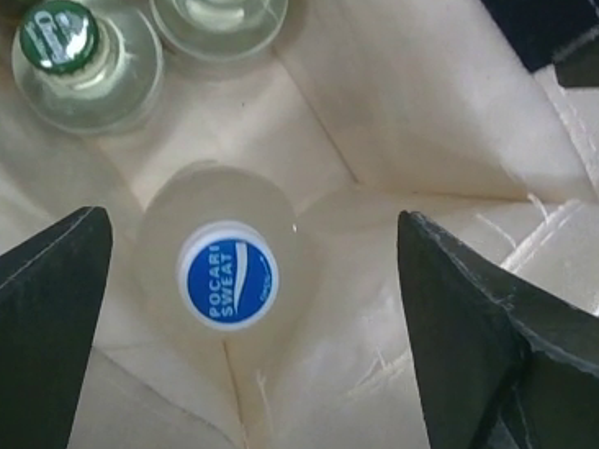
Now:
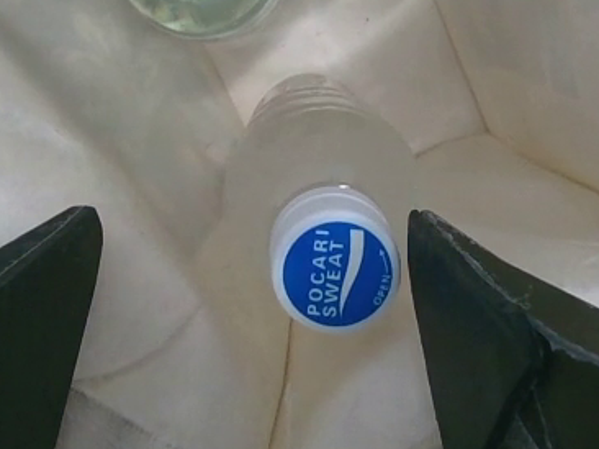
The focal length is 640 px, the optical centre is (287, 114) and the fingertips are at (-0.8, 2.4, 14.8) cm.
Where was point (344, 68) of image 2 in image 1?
[230, 149]
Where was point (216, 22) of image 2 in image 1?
[110, 114]
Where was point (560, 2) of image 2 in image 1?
[380, 52]
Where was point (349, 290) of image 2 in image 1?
[240, 291]
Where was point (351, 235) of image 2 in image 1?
[236, 247]
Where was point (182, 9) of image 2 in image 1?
[81, 106]
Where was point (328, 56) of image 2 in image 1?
[215, 140]
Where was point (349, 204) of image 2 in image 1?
[232, 226]
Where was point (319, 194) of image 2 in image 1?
[209, 226]
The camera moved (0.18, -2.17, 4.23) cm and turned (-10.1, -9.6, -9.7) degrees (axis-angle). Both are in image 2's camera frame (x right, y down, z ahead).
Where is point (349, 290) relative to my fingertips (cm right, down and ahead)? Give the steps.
Same point in image 1: (240, 291)
Lens distortion: small
With the camera's turn undone = (240, 291) rotated by (10.1, 9.6, 9.7) degrees = (328, 173)
Parallax in y = 173 − 290 = -117 px
Pixels from centre = 173 − 114 = 59 px
Depth = (focal length × move down − pixels from centre × move ahead) ÷ parallax = (640 × (-2.17) − 59 × 4.23) ÷ (-117) = (-1388.8 − 249.57) ÷ (-117) = -1638.37 ÷ (-117) = 14.0 cm
Right of the camera = (x − centre x) × depth ÷ focal length = (349 − 287) × 14.0 ÷ 640 = 1.4 cm
Down from the camera = (y − centre y) × depth ÷ focal length = (290 − 114) × 14.0 ÷ 640 = 3.9 cm
Offset = (right, down, depth) − fingertips = (1.4, 3.9, 14.0) − (-0.8, 2.4, 14.8) = (2.2, 1.5, -0.8) cm
Is that point where the fingertips would close? maybe
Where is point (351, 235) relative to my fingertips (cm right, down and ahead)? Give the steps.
Same point in image 1: (236, 247)
Lens distortion: small
With the camera's turn undone = (236, 247) rotated by (10.1, 9.6, 9.7) degrees = (331, 131)
Parallax in y = 131 − 235 = -104 px
Pixels from centre = 131 − 114 = 17 px
Depth = (focal length × move down − pixels from centre × move ahead) ÷ parallax = (640 × (-2.17) − 17 × 4.23) ÷ (-104) = (-1388.8 − 71.91) ÷ (-104) = -1460.71 ÷ (-104) = 14.0 cm
Right of the camera = (x − centre x) × depth ÷ focal length = (351 − 287) × 14.0 ÷ 640 = 1.4 cm
Down from the camera = (y − centre y) × depth ÷ focal length = (235 − 114) × 14.0 ÷ 640 = 2.6 cm
Offset = (right, down, depth) − fingertips = (1.4, 2.6, 14.0) − (-0.8, 2.4, 14.8) = (2.2, 0.2, -0.8) cm
Is that point where the fingertips would close? maybe
